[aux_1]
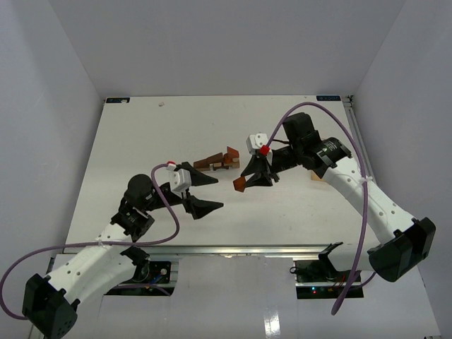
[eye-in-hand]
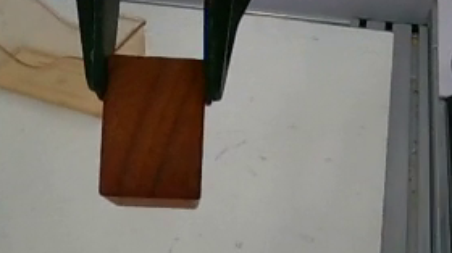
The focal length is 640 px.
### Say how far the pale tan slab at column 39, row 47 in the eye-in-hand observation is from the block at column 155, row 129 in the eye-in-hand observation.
about 522 mm

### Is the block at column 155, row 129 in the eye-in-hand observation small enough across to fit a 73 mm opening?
yes

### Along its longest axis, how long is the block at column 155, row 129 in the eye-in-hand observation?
about 44 mm

